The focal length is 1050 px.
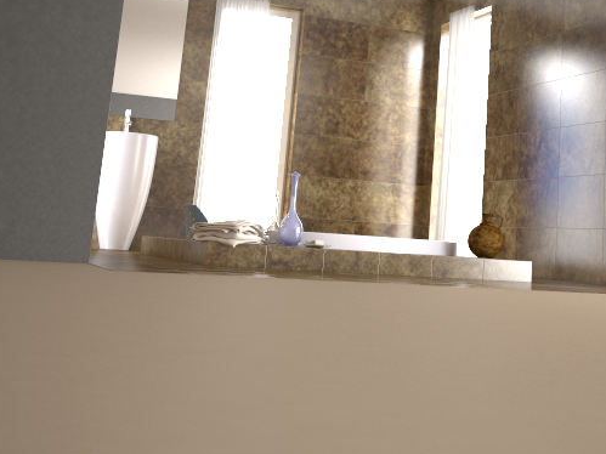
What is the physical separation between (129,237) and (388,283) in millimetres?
4238

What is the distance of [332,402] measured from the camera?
3.82ft

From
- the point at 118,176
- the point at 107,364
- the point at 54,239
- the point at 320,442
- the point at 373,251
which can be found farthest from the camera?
the point at 118,176

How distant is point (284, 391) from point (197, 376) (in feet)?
0.44

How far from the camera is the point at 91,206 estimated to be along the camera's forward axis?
5068mm

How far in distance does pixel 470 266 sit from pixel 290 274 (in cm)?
161

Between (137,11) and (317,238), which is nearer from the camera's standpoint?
(317,238)

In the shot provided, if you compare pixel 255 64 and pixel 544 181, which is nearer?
pixel 544 181

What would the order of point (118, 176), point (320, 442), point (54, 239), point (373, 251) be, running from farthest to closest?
point (118, 176), point (373, 251), point (54, 239), point (320, 442)

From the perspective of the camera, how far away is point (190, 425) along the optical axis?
0.99 meters

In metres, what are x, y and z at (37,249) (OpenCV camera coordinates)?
(-1.18, 0.08, 5.00)

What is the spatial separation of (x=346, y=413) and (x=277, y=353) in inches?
20.7

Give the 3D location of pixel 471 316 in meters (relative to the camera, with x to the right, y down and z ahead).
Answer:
(0.43, 0.22, 2.77)

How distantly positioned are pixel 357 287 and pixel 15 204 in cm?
171

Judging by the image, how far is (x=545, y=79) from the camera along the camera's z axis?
7.70m

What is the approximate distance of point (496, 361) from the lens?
1.67 metres

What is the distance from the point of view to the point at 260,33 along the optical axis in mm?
9230

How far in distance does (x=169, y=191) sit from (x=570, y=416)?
8.03 m

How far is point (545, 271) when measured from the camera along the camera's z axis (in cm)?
760

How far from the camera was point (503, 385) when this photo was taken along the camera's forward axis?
1377 millimetres

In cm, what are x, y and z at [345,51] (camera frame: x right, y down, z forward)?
(37, -157, 949)

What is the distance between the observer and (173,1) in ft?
29.5

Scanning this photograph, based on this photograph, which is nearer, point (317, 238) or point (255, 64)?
point (317, 238)
